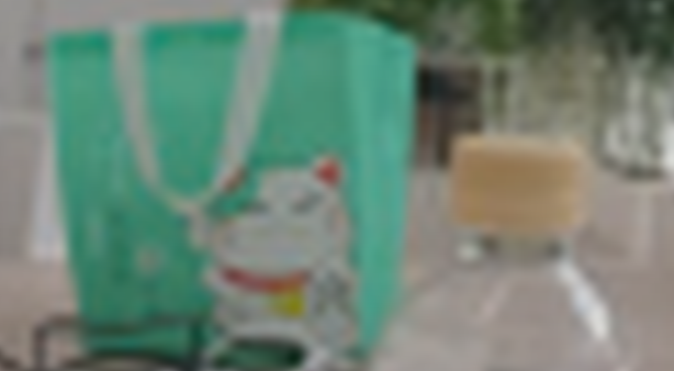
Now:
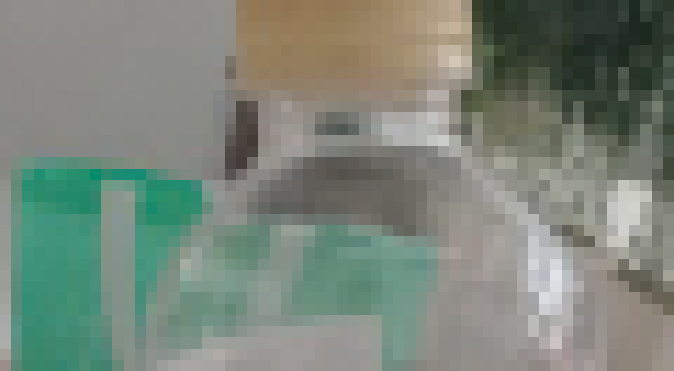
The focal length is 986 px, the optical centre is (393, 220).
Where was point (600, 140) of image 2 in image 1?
[646, 73]
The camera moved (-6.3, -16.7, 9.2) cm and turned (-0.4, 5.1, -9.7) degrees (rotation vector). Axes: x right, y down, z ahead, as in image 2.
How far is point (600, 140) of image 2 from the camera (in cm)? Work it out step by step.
Match in image 1: (646, 73)
Lens distortion: too large to triangulate
Depth by eye ≈ 434.8 cm
